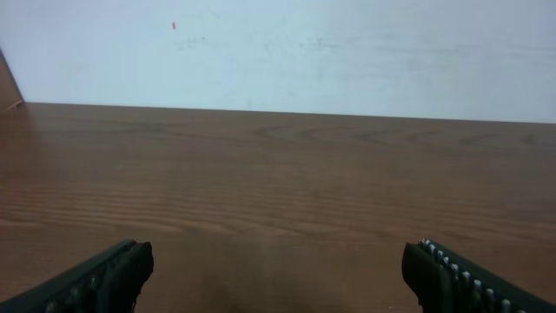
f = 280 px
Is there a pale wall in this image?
Yes
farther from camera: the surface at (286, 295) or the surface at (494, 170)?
surface at (494, 170)
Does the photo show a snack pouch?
No
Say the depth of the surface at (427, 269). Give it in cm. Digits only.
8.8
